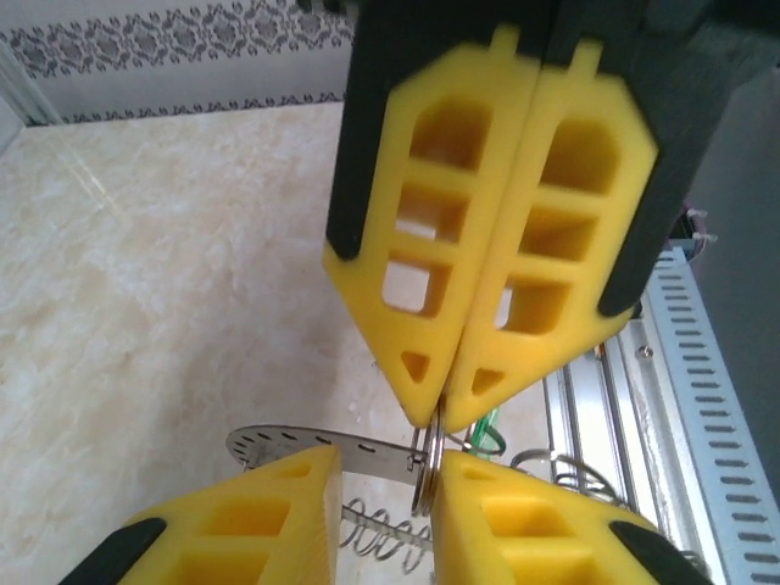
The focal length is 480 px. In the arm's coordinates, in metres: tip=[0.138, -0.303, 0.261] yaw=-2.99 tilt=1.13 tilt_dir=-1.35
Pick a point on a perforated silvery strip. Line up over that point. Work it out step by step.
Perforated silvery strip: at (740, 502)
Spot straight below the gripper: below the picture
Gap right in the picture ≈ 0.189 m
Gap up in the picture ≈ 0.053 m
Picture right, in the arm's axes = (cos(yaw), sin(yaw)) = (cos(-2.99), sin(-2.99)) = (-0.989, -0.151)
Picture up, in the arm's axes = (-sin(yaw), cos(yaw)) = (0.151, -0.989)
Move = gap right * picture right + gap up * picture up = 0.189 * (-0.989, -0.151) + 0.053 * (0.151, -0.989) = (-0.179, -0.081) m
New position = tip + move = (0.138, -0.303) + (-0.179, -0.081) = (-0.041, -0.384) m
Distance to move = sqrt((-0.179)^2 + (-0.081)^2) = 0.196 m
Already lined up (within 0.02 m)? 0.196 >= 0.02, so no
